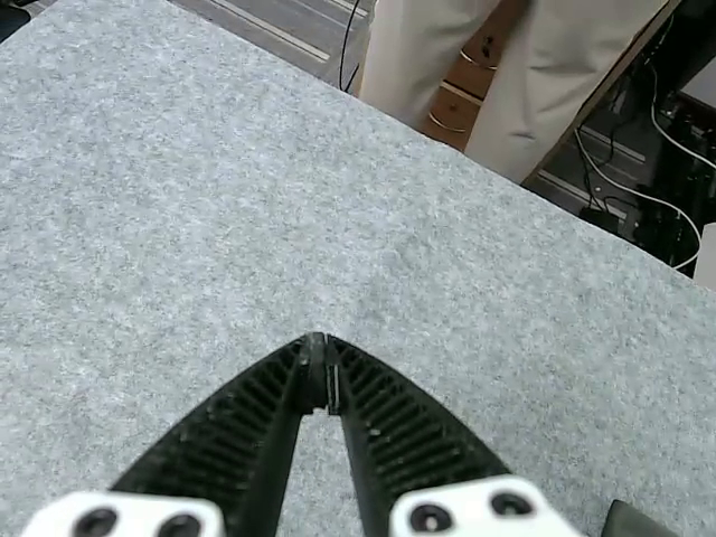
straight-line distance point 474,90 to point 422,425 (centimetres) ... 116.9
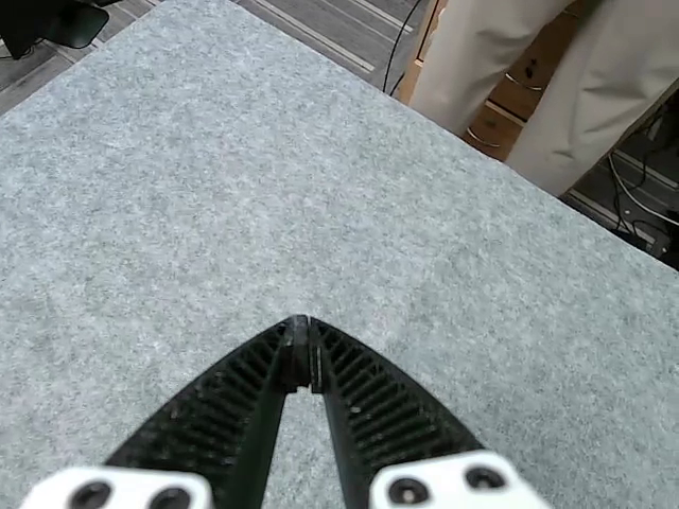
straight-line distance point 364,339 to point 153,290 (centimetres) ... 16.9
